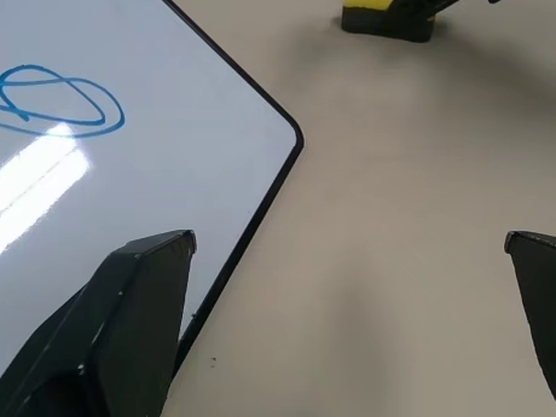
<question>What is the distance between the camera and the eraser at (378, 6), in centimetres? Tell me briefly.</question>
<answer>The eraser at (378, 6) sits 32.0cm from the camera.</answer>
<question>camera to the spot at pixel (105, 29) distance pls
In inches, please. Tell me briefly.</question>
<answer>Measured from the camera, the spot at pixel (105, 29) is 7.6in away.</answer>
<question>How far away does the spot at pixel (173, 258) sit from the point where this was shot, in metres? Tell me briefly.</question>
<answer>In camera coordinates, the spot at pixel (173, 258) has a depth of 0.092m.</answer>
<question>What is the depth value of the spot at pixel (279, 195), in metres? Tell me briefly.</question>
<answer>The estimated depth of the spot at pixel (279, 195) from the camera is 0.234m.</answer>
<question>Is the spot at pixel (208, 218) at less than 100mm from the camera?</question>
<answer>no</answer>
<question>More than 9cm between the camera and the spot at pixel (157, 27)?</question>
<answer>yes</answer>
